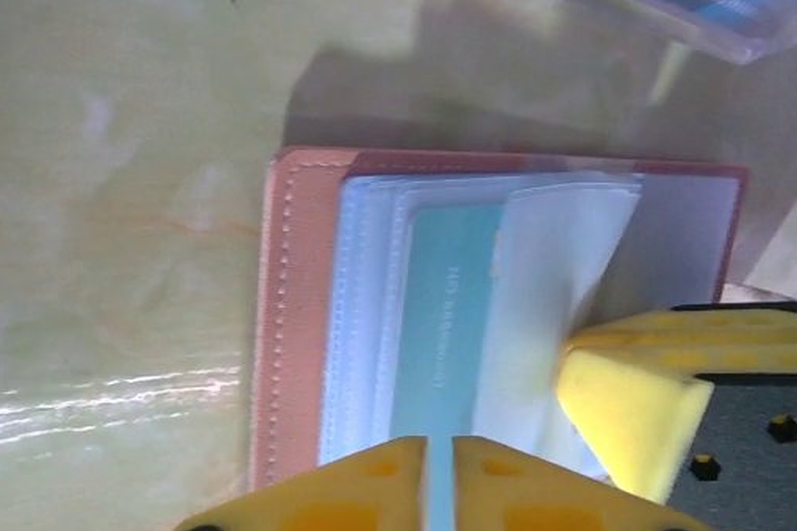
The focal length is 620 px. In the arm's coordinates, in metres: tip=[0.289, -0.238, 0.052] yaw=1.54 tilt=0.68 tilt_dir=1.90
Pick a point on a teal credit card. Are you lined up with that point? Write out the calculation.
Teal credit card: at (449, 277)
Where the gripper would land, going straight down: (345, 354)
Gap right in the picture: about 0.024 m
Gap up in the picture: about 0.012 m
Picture right, in the arm's axes = (cos(yaw), sin(yaw)) = (cos(1.54), sin(1.54)) = (0.031, 1.000)
Picture up, in the arm's axes = (-sin(yaw), cos(yaw)) = (-1.000, 0.031)
Move = gap right * picture right + gap up * picture up = 0.024 * (0.031, 1.000) + 0.012 * (-1.000, 0.031) = (-0.011, 0.024) m
Target = tip + move = (0.289, -0.238) + (-0.011, 0.024) = (0.278, -0.214) m
Length of the move = sqrt((-0.011)^2 + 0.024^2) = 0.026 m
Lined up (within 0.02 m)? 0.026 >= 0.02, so no
